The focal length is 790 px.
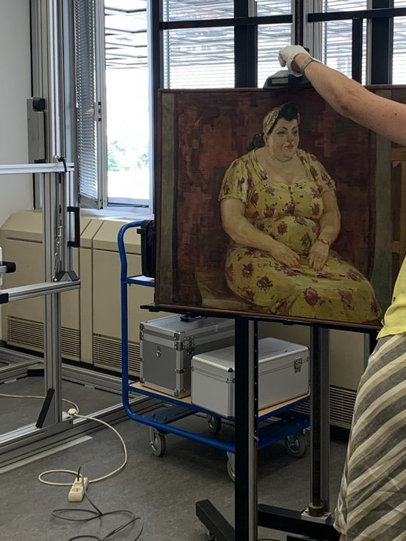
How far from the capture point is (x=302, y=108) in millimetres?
1992

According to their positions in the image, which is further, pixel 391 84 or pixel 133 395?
pixel 133 395

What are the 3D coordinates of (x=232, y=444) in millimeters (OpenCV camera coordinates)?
(129, 712, 3345)

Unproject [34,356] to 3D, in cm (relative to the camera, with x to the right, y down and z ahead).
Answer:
(-106, 53, 523)

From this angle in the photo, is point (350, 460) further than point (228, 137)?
No

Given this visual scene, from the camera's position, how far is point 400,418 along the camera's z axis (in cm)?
152

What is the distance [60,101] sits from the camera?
4.98m

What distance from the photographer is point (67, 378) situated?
4.81m

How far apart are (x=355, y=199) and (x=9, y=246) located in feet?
12.5

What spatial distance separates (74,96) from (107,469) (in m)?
2.61

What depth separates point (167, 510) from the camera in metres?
3.08

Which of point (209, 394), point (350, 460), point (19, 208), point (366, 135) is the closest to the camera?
point (350, 460)

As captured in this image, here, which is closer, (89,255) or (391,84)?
(391,84)

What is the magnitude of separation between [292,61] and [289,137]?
253 millimetres

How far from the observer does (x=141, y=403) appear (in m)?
4.27

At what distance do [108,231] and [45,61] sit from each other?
149 centimetres

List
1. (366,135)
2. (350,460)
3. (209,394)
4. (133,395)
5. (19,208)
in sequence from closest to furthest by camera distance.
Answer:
(350,460)
(366,135)
(209,394)
(133,395)
(19,208)

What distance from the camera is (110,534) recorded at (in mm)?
2926

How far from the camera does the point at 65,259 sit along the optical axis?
372cm

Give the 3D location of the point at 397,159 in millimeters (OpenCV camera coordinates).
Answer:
(489, -279, 1932)

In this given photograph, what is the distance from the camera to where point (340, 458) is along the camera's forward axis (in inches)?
141

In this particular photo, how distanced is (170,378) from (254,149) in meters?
1.76

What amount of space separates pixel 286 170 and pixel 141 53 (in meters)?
3.23
